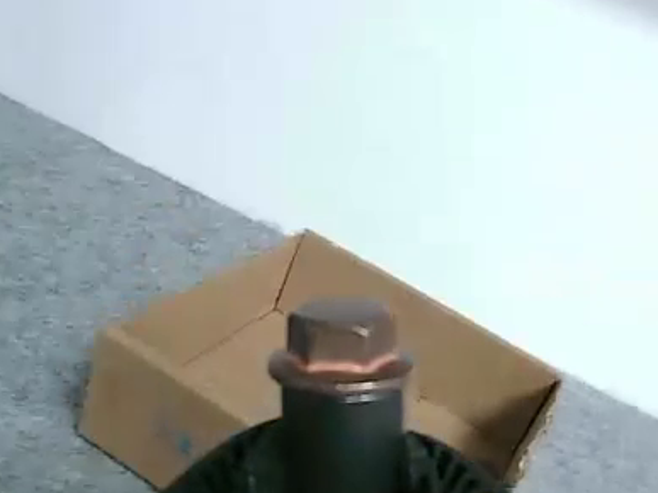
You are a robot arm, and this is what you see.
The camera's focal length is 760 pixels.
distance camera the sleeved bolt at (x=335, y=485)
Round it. It's 4 inches away.
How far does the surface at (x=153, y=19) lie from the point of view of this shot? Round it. Maybe 20 inches.
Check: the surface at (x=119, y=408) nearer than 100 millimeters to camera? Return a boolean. false
